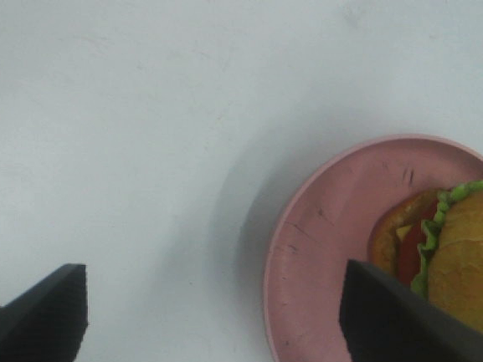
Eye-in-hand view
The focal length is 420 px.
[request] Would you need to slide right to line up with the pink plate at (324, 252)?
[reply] Yes
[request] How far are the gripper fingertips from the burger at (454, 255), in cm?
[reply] About 16.1 cm
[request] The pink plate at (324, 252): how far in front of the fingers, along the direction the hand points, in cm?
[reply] About 14.9 cm
